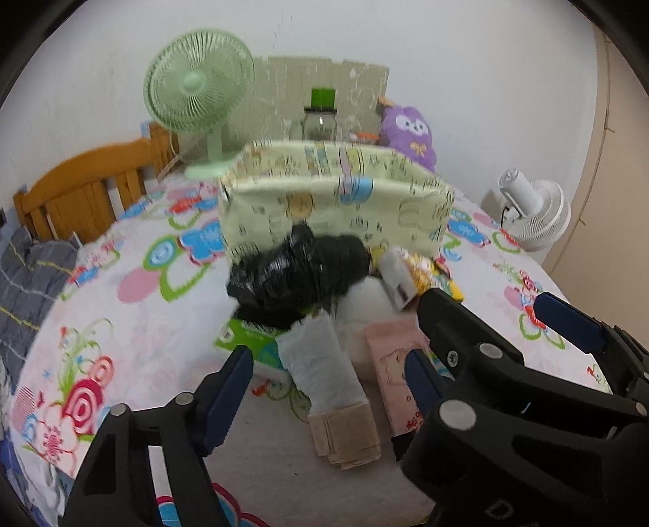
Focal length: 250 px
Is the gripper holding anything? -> No, the gripper's jaws look open and empty.
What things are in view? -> In view are a green fan, a white fan, a green-lidded glass jar, a purple plush toy, a patterned fabric bin, a black plastic bag, several small packs, a floral cloth, a wooden chair back and black gripper parts.
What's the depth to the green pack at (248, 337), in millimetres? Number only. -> 150
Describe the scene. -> A table covered in a colourful floral cloth holds a patterned fabric bin with a pile of small packs and a black plastic bag in front of it. Behind and beside the bin are a green fan, a glass jar, a purple plush toy and a white fan. Black gripper parts reach in from the bottom and right, and a wooden chair back stands at the left.
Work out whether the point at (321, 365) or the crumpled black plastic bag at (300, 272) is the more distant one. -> crumpled black plastic bag
